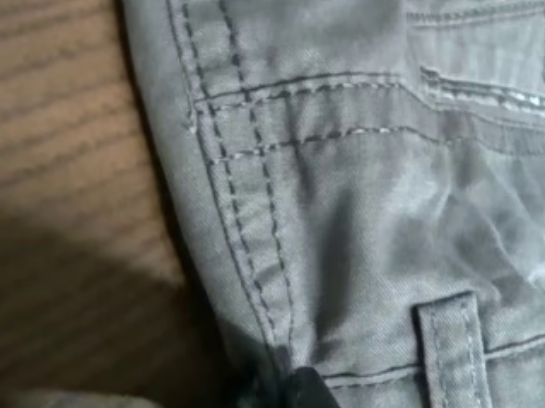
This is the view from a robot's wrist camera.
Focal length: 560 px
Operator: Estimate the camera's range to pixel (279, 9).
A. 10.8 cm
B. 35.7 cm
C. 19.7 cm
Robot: A
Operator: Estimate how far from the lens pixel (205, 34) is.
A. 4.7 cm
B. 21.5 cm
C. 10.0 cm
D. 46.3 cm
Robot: C
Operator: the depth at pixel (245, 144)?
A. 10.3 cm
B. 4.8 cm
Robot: A
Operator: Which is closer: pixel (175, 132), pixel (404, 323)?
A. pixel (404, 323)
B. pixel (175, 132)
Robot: B
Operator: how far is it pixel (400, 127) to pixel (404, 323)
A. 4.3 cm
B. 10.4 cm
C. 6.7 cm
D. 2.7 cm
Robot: A
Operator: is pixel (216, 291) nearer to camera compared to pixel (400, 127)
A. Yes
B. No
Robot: A
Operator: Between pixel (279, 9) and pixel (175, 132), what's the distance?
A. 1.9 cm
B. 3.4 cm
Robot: B
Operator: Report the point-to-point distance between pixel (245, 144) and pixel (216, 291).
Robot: 2.7 cm
